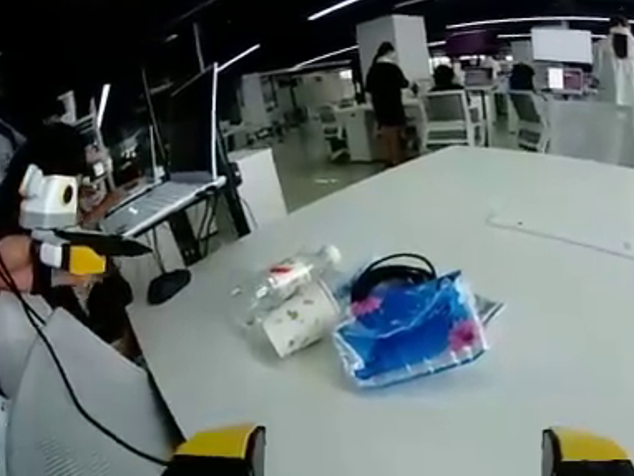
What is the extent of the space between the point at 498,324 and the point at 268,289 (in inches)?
11.55

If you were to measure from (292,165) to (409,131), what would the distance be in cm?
191.4

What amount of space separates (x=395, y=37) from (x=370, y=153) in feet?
7.733

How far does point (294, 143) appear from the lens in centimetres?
545.1

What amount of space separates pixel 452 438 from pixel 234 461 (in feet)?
0.746

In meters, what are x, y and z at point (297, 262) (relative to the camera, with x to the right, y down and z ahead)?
(-0.027, 0.034, 0.491)

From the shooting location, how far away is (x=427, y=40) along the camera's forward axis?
209.19 inches

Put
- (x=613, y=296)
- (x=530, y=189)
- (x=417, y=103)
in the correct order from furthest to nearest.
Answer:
(x=417, y=103) → (x=530, y=189) → (x=613, y=296)

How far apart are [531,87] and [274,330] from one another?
9.587ft

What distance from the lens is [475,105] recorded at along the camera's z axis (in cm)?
311.7

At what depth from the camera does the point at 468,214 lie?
2.069 ft

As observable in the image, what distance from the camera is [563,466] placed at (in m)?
0.054

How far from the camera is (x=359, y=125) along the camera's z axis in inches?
170.39

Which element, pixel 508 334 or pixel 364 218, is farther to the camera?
pixel 364 218

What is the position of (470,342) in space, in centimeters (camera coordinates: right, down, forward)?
(13.7, 9.4, 28.3)

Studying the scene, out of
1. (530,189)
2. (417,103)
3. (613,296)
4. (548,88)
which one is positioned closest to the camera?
(613,296)

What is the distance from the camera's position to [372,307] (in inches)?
14.63

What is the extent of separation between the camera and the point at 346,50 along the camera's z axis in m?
5.661

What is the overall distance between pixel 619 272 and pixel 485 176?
0.523m

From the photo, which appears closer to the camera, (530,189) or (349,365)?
(349,365)

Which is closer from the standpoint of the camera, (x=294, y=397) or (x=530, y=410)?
(x=530, y=410)

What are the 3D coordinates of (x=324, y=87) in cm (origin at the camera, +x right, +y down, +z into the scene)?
(2.0, -253.9, 552.7)

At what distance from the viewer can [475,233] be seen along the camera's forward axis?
1.820 ft
